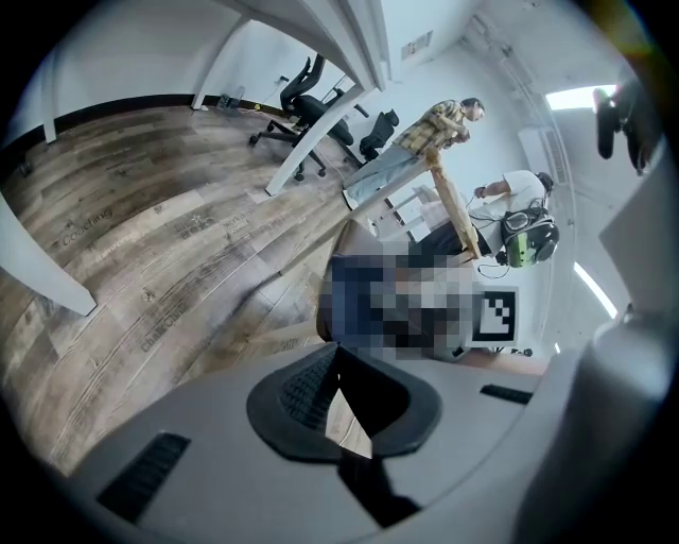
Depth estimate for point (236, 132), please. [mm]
About 792 millimetres from the camera.

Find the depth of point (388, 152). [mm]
It's roughly 1235 millimetres from the lens.

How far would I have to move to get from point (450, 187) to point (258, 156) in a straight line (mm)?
Looks like 1093 millimetres.

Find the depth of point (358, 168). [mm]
The camera is 2601 millimetres from point (358, 168).

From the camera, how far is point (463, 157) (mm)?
Looks like 2011 millimetres.

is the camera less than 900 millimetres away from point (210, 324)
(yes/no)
yes

